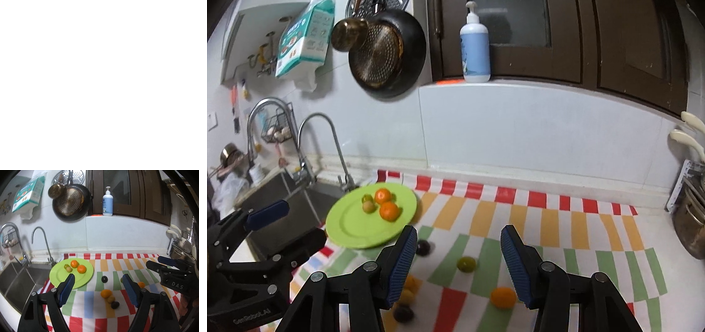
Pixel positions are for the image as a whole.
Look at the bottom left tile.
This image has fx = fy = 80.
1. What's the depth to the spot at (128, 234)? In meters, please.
The camera is 0.442 meters from the spot at (128, 234).
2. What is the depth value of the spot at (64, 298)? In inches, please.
Looks like 2.7 inches.
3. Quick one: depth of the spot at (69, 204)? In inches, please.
The depth is 11.9 inches.
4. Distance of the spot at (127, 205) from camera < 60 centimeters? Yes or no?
yes
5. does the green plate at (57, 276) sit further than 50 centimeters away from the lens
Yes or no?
no
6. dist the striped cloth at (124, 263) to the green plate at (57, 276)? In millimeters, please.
363 millimeters
